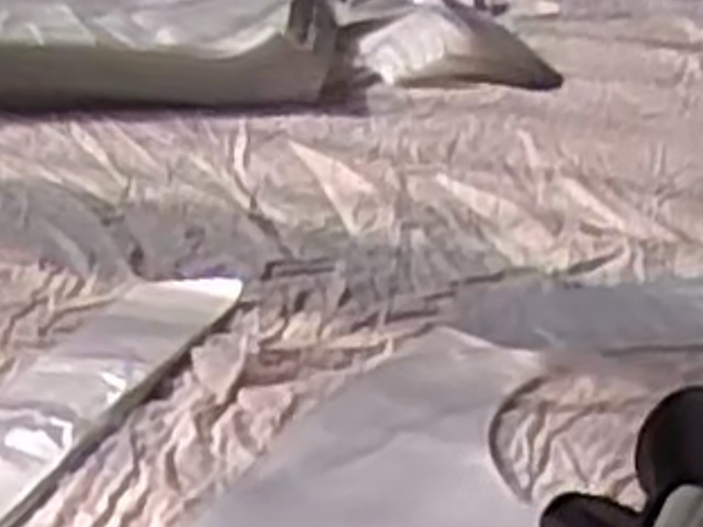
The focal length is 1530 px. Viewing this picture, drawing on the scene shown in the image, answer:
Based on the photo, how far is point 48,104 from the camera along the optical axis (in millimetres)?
1137

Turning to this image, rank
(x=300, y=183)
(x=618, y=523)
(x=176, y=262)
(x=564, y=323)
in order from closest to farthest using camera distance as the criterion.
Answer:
(x=618, y=523) < (x=564, y=323) < (x=176, y=262) < (x=300, y=183)

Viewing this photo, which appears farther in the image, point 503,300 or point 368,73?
point 368,73

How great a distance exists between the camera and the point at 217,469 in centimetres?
64.5

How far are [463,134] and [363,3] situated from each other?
255mm

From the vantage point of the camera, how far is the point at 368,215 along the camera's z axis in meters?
0.891

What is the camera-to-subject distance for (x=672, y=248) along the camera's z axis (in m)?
0.820

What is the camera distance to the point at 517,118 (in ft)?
3.426

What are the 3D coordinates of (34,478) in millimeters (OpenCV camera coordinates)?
(-132, 90, 636)

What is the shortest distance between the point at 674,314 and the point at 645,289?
0.031 metres

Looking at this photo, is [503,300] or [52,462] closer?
[52,462]

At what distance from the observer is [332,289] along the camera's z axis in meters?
0.802

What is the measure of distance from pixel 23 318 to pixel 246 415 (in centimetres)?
16.1

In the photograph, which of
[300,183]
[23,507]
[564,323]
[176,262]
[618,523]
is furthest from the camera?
[300,183]

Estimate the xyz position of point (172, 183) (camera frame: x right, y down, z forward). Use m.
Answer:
(-0.111, -0.050, 0.945)

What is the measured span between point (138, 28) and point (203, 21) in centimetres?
6.1

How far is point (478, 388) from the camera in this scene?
69.5 cm

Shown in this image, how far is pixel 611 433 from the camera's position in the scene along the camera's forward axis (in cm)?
66.1

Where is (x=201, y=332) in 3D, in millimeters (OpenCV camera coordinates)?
(-73, 33, 745)

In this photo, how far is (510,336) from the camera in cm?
74.9

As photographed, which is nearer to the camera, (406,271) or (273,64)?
(406,271)

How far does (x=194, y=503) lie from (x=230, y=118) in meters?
0.467

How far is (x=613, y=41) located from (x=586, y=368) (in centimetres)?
58.4
